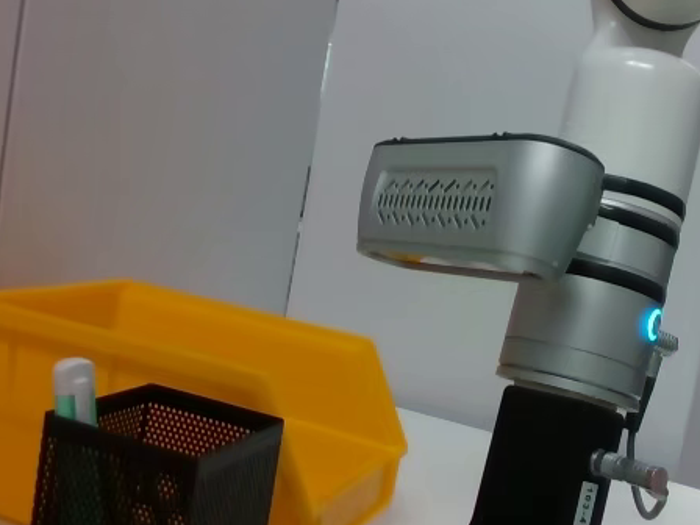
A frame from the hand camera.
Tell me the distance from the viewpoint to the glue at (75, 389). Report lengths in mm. 382 mm
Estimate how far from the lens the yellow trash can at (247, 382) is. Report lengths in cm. 45.1 cm
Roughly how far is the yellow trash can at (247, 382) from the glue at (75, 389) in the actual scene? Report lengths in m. 0.089 m
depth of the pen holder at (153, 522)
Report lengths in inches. 14.3 in
